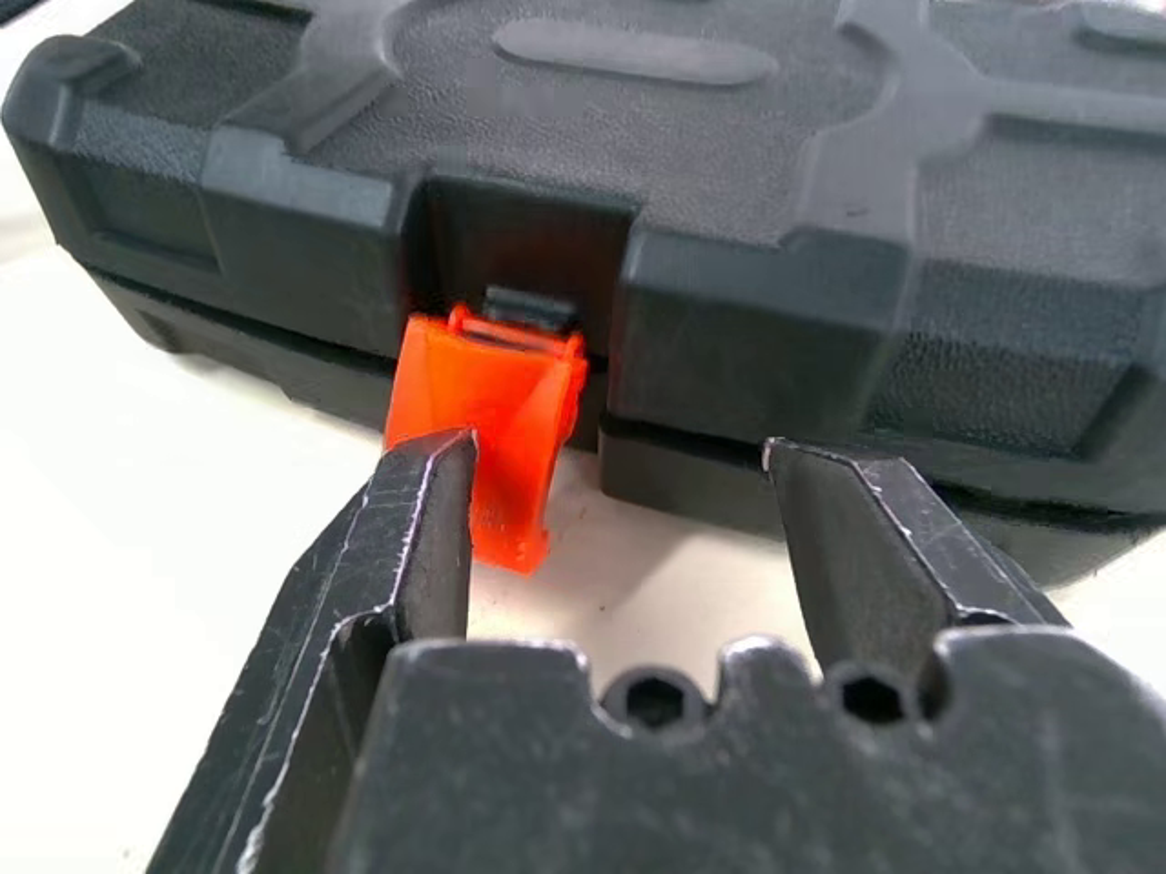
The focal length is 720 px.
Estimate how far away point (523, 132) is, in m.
0.11
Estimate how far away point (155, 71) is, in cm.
13.1
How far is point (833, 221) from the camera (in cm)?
9.5
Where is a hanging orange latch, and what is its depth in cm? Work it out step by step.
Pixel: (494, 428)
Opposite edges: (386, 415), (559, 455)
Span in the image = √((559 - 386)² + (455 - 415)²) = 178 px
True span ≈ 3.0 cm
Distance = focal length · true span / span in the image = 720 · 3.0 / 178 = 12.1 cm
